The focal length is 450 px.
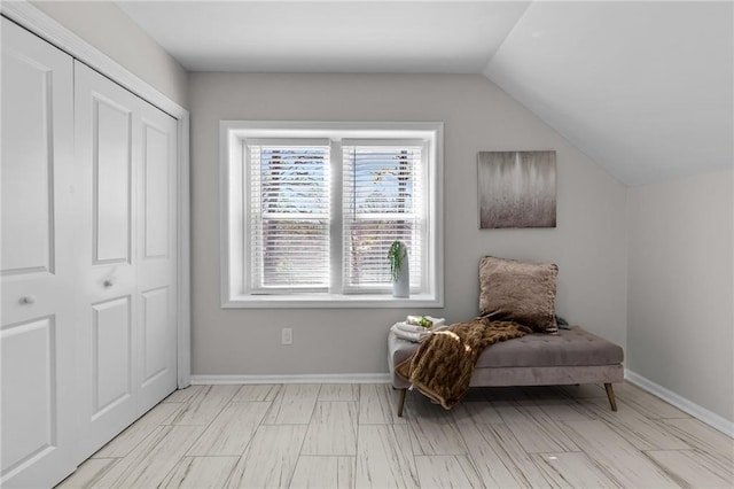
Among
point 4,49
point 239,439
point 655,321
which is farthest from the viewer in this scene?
point 655,321

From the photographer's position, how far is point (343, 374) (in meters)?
3.46

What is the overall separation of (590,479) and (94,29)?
10.8ft

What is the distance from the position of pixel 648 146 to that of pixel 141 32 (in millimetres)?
3298

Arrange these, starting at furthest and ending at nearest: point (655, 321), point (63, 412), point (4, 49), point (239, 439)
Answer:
point (655, 321)
point (239, 439)
point (63, 412)
point (4, 49)

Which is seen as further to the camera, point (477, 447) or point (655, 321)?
point (655, 321)

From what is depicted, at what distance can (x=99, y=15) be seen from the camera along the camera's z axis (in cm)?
231

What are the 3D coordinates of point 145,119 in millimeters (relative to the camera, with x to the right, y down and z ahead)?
(-1407, -789, 2822)

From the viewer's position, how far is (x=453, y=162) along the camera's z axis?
11.4ft

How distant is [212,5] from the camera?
2.50 metres

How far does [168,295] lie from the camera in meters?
3.16

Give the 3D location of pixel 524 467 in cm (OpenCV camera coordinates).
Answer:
(78, 110, 219)

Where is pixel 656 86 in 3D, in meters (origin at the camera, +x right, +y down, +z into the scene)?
(1.56, -0.85, 2.40)

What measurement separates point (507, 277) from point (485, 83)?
152cm

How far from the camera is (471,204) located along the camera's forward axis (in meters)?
3.48

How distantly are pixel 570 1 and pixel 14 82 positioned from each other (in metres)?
2.57

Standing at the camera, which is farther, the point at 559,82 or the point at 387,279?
the point at 387,279

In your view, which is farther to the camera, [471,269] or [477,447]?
[471,269]

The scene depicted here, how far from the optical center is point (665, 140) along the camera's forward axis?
8.96ft

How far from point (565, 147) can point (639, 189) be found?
24.6 inches

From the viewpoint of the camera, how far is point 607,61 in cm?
249

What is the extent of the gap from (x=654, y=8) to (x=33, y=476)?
3.40 metres

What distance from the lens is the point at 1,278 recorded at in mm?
1725
